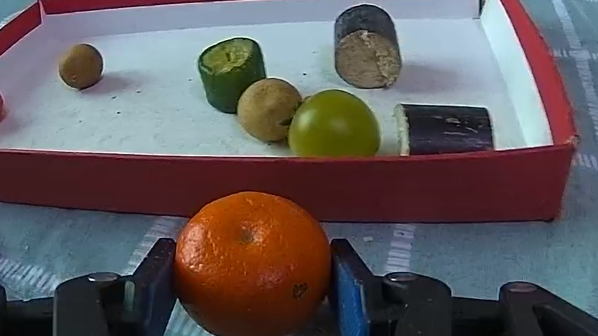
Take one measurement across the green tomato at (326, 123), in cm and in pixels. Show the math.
True size ≈ 3.4 cm
Edges: (291, 123), (377, 123)
Size in pixels = 377 - 291 = 86 px
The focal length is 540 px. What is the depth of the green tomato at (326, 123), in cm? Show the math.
Depth = focal length · true size / size in pixels = 540 · 3.4 / 86 = 21.3 cm
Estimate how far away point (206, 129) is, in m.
0.264
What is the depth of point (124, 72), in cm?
32.9
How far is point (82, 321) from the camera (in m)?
0.078
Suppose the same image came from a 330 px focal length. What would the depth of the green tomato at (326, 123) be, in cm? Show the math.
Depth = focal length · true size / size in pixels = 330 · 3.4 / 86 = 13.0 cm
